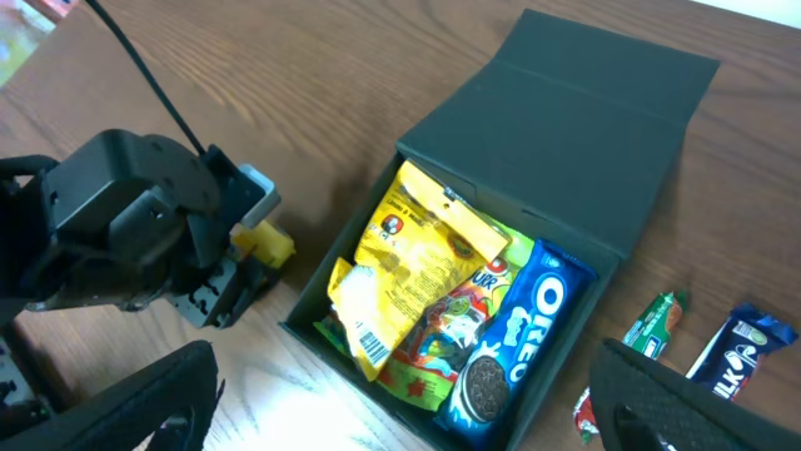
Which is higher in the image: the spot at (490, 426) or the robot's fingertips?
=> The robot's fingertips are higher in the image.
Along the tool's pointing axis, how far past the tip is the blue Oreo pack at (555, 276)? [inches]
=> 8.0 in forward.
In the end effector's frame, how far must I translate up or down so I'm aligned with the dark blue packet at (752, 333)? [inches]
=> Move 4.8 in down.
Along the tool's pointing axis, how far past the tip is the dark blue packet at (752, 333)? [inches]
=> 6.4 in forward.
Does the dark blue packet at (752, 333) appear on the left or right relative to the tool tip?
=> Right, as far as I can tell.
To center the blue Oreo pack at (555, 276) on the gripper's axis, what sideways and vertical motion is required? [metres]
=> Move 0.124 m to the right and 0.100 m down.
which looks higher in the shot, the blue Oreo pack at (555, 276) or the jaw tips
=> In the shot, the blue Oreo pack at (555, 276) appears higher than the jaw tips.
